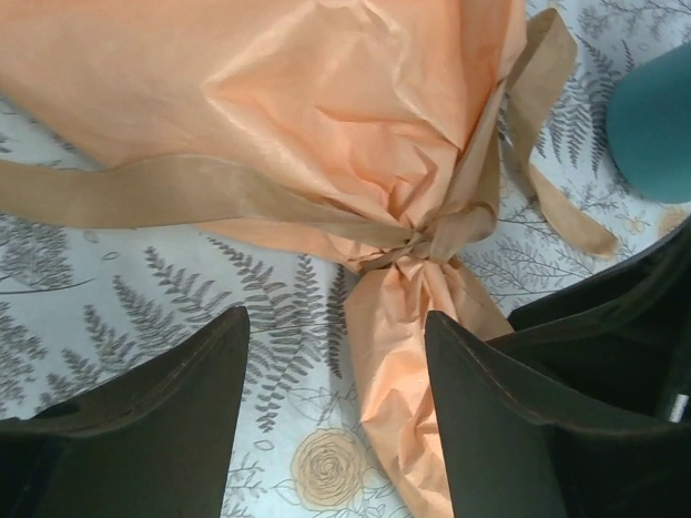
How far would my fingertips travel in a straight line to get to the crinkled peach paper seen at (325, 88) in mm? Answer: about 97 mm
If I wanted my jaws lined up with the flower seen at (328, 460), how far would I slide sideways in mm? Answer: left: 7 mm
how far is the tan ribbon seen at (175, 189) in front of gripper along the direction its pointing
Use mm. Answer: about 51 mm
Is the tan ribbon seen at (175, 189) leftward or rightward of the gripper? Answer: left
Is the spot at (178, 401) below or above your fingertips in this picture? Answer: below
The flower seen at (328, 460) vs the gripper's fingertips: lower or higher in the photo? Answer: lower
